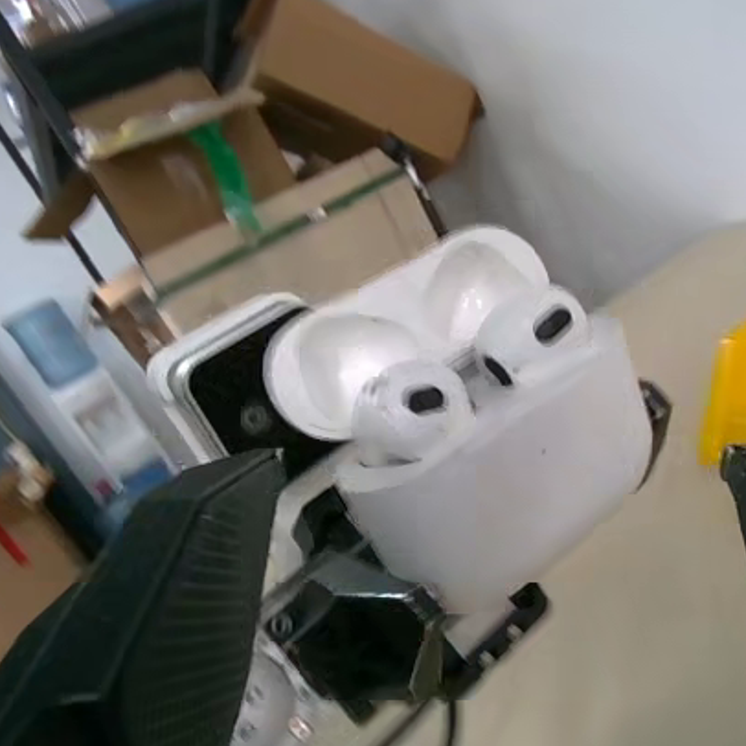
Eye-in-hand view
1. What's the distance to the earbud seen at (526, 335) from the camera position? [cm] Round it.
Approx. 12 cm.
